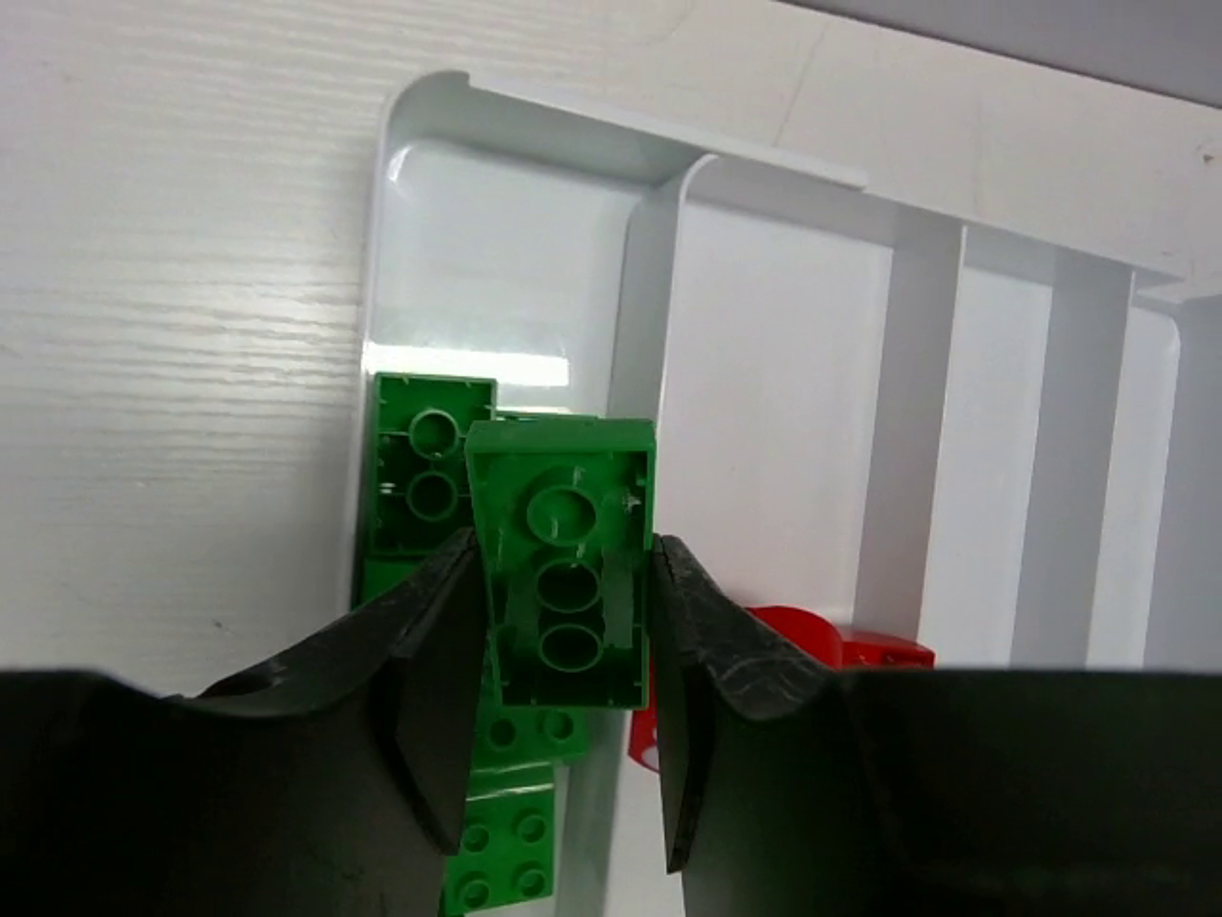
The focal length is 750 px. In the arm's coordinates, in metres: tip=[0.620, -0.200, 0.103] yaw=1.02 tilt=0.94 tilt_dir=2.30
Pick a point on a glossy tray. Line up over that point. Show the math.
Glossy tray: at (392, 249)
Going straight down, the gripper lands at: (569, 549)
Error right in the image ≈ -0.027 m
Error up in the image ≈ 0.078 m
Image right, in the arm's axes = (cos(yaw), sin(yaw)) = (cos(1.02), sin(1.02)) = (0.523, 0.852)
Image up, in the arm's axes = (-sin(yaw), cos(yaw)) = (-0.852, 0.523)
Move = error right · image right + error up · image up = -0.027 · (0.523, 0.852) + 0.078 · (-0.852, 0.523) = (-0.081, 0.018) m
Target = tip + move = (0.620, -0.200) + (-0.081, 0.018) = (0.539, -0.182) m
Length of the move = √((-0.081)² + 0.018²) = 0.083 m
Lined up already (within 0.02 m)? 0.083 ≥ 0.02, so no
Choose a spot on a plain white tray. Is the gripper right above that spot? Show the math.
Plain white tray: at (762, 438)
Going straight down, the gripper lands at: (569, 549)
Error right in the image ≈ 0.094 m
Error up in the image ≈ 0.026 m
Image right, in the arm's axes = (cos(yaw), sin(yaw)) = (cos(1.02), sin(1.02)) = (0.523, 0.852)
Image up, in the arm's axes = (-sin(yaw), cos(yaw)) = (-0.852, 0.523)
Move = error right · image right + error up · image up = 0.094 · (0.523, 0.852) + 0.026 · (-0.852, 0.523) = (0.027, 0.094) m
Target = tip + move = (0.620, -0.200) + (0.027, 0.094) = (0.647, -0.106) m
Length of the move = √(0.027² + 0.094²) = 0.098 m
Lined up (within 0.02 m)? 0.098 ≥ 0.02, so no
